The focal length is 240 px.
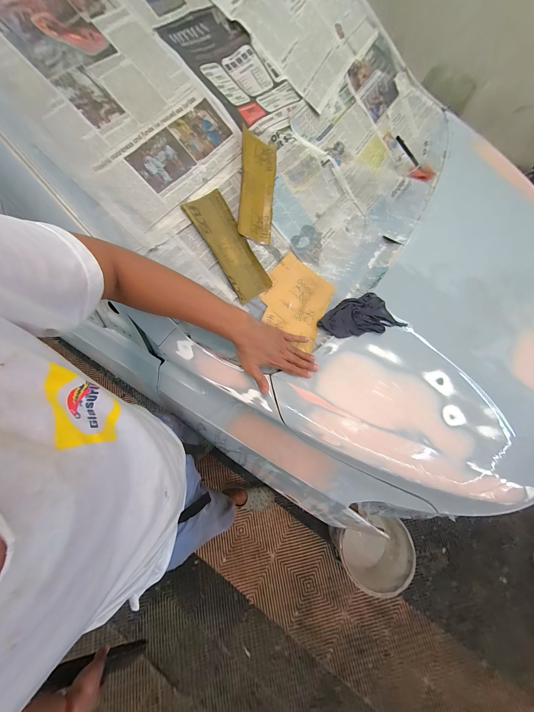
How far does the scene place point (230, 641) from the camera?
1.083 metres

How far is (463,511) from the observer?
58.8 centimetres

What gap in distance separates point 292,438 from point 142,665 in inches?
54.28

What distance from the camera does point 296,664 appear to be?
105.9 centimetres

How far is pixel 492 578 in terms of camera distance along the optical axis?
116.7cm

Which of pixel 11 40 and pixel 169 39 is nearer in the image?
pixel 11 40

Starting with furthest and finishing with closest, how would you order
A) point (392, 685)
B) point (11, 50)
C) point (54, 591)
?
point (392, 685)
point (11, 50)
point (54, 591)

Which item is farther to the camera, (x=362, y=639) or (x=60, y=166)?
(x=362, y=639)

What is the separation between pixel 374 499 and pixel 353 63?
1167mm

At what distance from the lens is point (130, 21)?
450 mm

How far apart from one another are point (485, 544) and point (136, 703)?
5.801 feet

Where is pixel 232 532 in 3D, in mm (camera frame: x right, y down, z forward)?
(-180, 920, 1240)

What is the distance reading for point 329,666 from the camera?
1.066 meters

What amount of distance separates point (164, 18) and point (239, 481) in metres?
1.583

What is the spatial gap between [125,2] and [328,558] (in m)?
1.942

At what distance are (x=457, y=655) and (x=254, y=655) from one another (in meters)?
0.934

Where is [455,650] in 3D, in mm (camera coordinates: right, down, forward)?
(877, 1368, 1106)

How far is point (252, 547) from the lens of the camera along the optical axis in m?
1.222

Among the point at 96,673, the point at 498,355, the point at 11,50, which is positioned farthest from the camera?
the point at 498,355

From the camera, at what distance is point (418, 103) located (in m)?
0.790

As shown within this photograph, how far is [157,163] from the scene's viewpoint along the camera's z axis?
46.5 centimetres

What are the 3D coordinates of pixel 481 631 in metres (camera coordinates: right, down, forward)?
(1.025, 1.314, 1.137)
